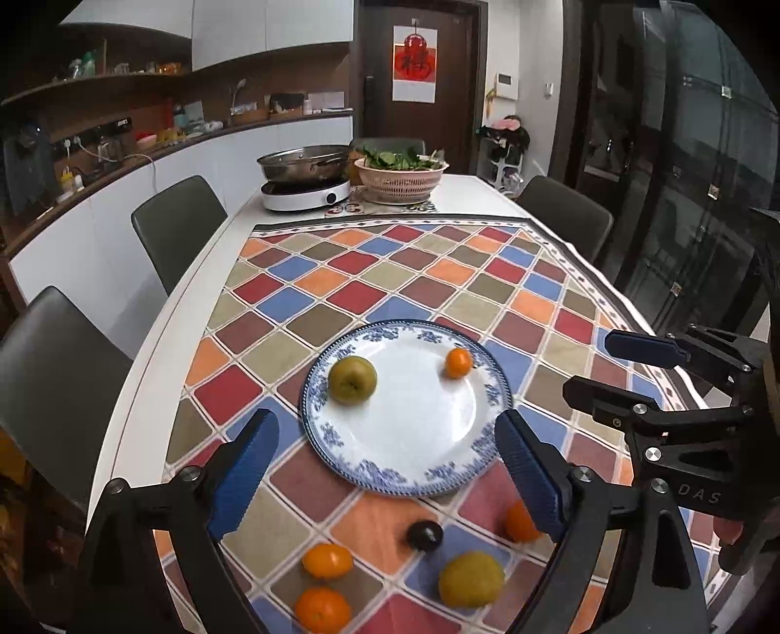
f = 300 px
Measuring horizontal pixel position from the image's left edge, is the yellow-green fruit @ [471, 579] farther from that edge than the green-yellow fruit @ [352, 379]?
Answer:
Yes.
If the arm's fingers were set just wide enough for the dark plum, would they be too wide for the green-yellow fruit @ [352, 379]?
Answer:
No.
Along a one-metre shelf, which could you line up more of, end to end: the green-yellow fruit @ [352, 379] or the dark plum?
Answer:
The dark plum.
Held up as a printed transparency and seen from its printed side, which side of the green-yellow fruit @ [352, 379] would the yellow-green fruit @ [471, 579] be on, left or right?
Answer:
Right.
